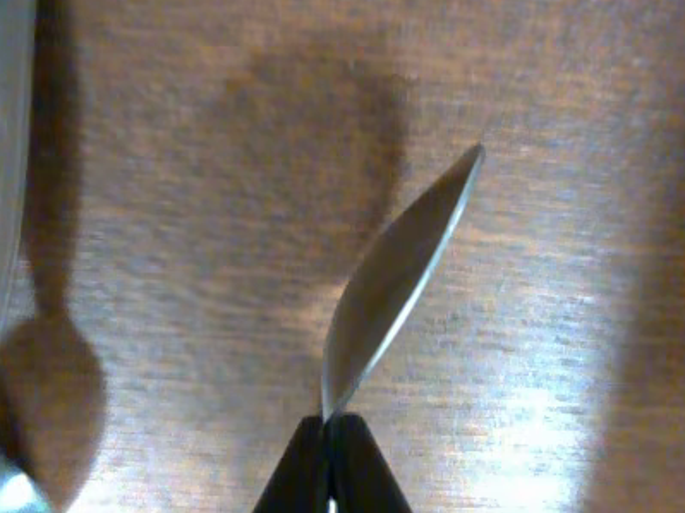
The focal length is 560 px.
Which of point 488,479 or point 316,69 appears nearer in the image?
point 316,69

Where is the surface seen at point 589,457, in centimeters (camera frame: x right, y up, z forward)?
(4.7, -3.8, 10.6)

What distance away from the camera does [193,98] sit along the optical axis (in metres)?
0.09

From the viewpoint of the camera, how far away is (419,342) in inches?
3.88

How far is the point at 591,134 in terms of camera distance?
3.45 inches

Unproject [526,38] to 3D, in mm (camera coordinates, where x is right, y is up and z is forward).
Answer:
(28, 33, 83)

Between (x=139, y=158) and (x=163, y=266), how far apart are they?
18 millimetres

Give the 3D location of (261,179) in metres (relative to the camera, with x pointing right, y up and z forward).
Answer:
(-0.013, 0.012, 0.090)

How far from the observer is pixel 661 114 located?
0.09 m

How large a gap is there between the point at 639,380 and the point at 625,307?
0.01 meters

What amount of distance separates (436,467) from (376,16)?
0.265 feet

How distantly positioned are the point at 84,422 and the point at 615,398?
0.321ft

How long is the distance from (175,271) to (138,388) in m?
0.02

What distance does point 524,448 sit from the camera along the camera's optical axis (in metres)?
0.10

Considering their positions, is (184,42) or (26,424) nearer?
(184,42)

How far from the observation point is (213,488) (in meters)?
0.11

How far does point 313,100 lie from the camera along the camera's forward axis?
86 mm

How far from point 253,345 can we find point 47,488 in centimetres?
5.2

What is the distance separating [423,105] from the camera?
0.283ft

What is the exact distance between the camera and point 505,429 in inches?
4.08
